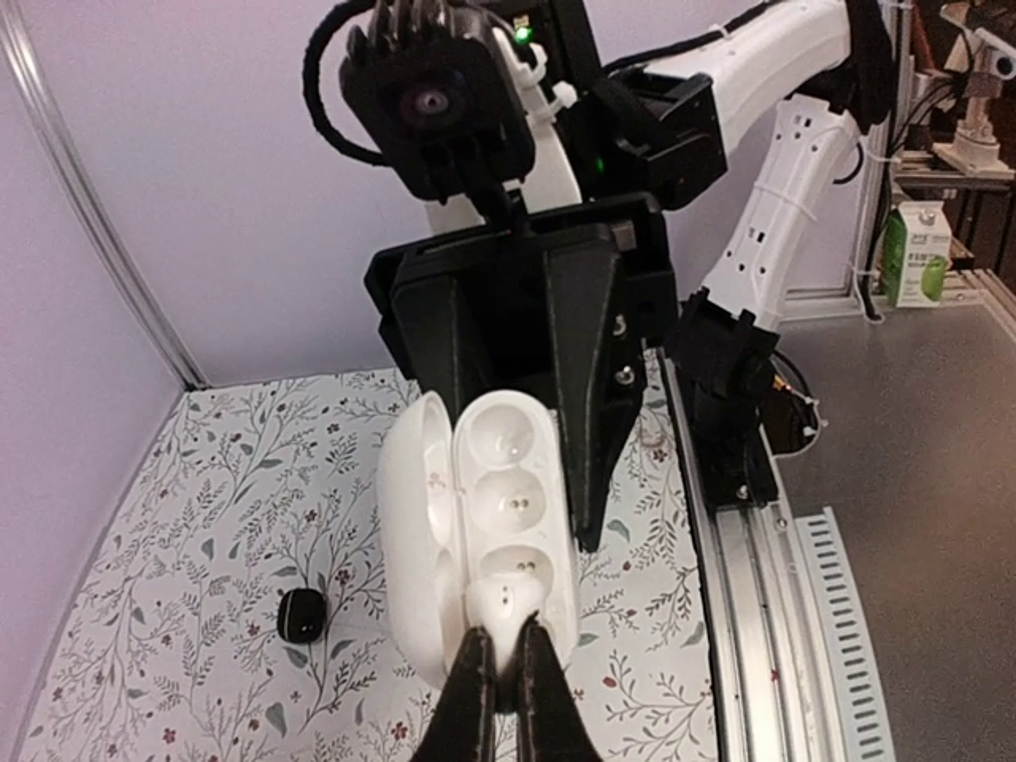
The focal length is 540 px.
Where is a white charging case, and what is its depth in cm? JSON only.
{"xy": [478, 543], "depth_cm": 10.9}
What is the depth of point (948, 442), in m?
0.43
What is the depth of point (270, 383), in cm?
72.8
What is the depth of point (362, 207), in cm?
60.9
